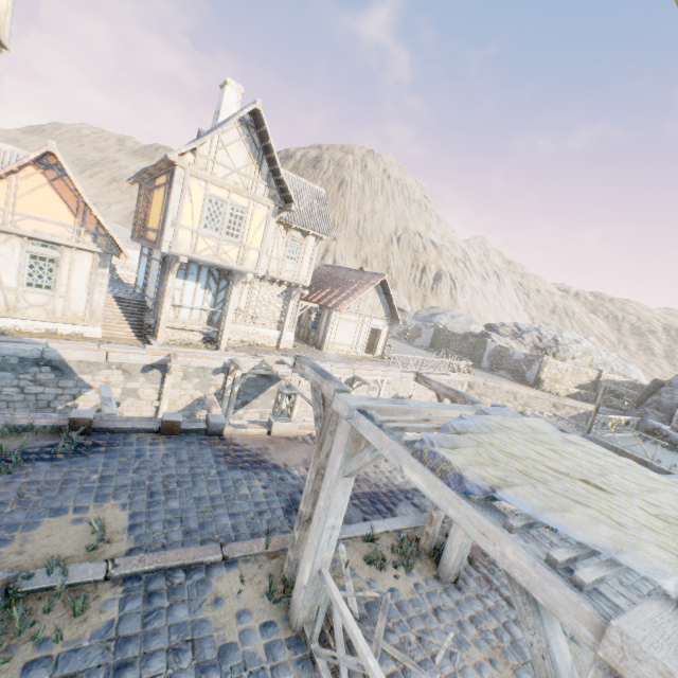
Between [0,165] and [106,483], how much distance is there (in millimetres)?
15139

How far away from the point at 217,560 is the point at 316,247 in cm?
1736

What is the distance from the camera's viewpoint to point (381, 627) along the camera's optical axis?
14.8 ft

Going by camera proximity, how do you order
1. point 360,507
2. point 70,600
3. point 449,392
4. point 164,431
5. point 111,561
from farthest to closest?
point 164,431 → point 360,507 → point 449,392 → point 111,561 → point 70,600

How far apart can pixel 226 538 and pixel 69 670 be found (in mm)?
2219

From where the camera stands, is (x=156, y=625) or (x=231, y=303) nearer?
(x=156, y=625)

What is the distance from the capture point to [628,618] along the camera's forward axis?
1631 mm

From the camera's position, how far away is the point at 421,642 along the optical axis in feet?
14.8

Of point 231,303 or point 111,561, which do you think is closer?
point 111,561

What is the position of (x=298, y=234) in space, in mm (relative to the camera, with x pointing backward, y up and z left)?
(-18953, 5834, 2280)

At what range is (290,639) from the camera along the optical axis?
4.11 meters

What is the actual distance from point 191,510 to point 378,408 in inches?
160

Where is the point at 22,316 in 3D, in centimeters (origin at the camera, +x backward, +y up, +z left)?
(-1202, 81, 1121)

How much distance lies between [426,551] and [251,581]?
10.4ft

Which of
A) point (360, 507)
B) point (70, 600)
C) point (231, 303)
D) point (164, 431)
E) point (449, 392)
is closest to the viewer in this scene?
point (70, 600)

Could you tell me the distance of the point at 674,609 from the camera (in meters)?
1.78

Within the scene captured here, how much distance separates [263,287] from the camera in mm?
19172

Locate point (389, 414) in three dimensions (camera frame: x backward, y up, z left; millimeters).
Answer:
(-4055, -906, -602)

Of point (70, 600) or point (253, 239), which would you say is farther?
point (253, 239)

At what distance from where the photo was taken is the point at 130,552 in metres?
4.70

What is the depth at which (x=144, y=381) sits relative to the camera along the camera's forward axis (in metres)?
13.2

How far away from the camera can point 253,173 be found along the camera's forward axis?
1361cm

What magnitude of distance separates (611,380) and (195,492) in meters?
39.5
